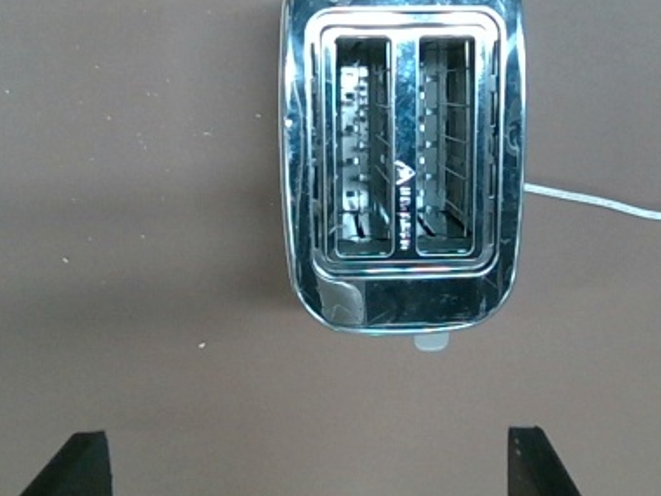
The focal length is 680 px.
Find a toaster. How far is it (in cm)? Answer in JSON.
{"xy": [400, 157], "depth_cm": 43.0}
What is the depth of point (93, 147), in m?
0.59
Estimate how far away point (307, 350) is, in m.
0.63
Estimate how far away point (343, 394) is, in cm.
64.1
